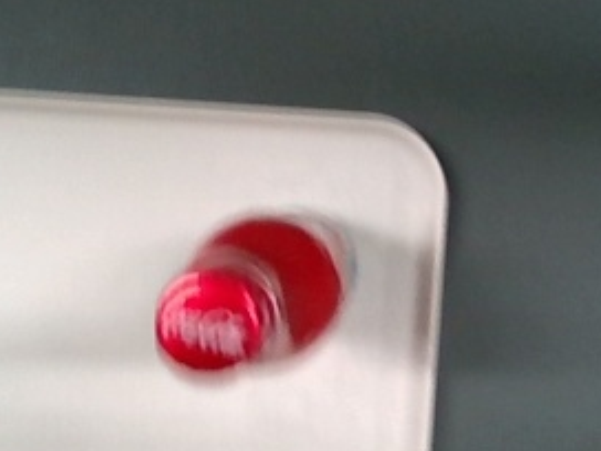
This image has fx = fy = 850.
<question>Where in the image can you see the bottle?</question>
<answer>(246,295)</answer>
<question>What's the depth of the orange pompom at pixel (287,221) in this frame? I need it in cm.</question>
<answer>I'd need a view that shows the orange pompom, and this one doesn't.</answer>
<question>How far into the scene is point (509,387), counting from the camera? I need it in cm.</question>
<answer>38.9 cm</answer>
<question>Can you estimate how far point (237,166) is from point (467,387)? I need it in cm.</question>
<answer>14.7 cm</answer>
